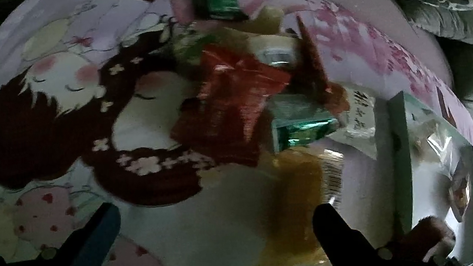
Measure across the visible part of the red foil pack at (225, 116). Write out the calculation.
True span ≈ 8.5 cm
Edges: (210, 156), (250, 55)
Span in pixels = sqrt((250 - 210)^2 + (156 - 55)^2) = 109 px
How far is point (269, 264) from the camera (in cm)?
15.0
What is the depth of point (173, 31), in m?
0.22
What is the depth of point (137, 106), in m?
0.18
